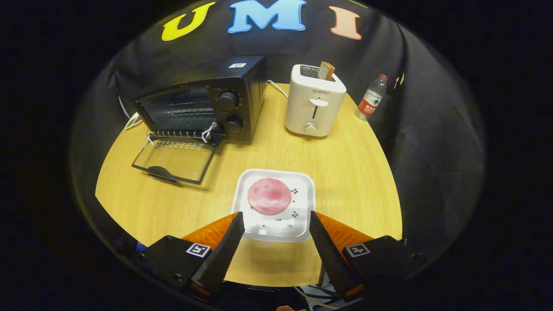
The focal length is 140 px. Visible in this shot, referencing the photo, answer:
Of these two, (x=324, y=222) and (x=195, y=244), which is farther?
(x=324, y=222)

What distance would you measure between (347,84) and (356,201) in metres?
0.655

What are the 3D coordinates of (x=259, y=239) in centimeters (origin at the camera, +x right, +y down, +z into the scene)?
(-3.4, 15.7, 19.2)

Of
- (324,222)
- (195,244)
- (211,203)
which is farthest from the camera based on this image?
(211,203)

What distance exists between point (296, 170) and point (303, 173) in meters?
0.026

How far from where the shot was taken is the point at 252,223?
0.712 ft

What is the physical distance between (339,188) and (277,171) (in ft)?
0.467

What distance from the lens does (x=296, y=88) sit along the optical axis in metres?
0.252

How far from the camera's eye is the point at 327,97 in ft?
0.822

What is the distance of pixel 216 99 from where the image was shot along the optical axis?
217 millimetres

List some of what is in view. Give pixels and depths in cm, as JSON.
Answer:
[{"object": "white pop-up toaster", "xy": [316, 103], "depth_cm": 25.9}, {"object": "black toaster oven", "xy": [203, 101], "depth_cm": 34.1}, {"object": "white square plate", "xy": [303, 231], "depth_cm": 21.4}, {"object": "round light-wood table", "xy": [346, 173], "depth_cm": 30.5}, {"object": "red label", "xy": [371, 98], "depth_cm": 35.1}]

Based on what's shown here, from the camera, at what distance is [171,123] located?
30.8cm

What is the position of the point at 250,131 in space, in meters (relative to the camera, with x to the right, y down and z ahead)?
(-0.066, -0.067, 0.299)

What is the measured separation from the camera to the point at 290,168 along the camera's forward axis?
0.304 meters

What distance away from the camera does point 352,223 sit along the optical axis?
8.70 inches

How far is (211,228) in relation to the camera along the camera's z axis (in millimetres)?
95

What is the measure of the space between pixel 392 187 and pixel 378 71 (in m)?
0.663

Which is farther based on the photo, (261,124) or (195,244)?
(261,124)
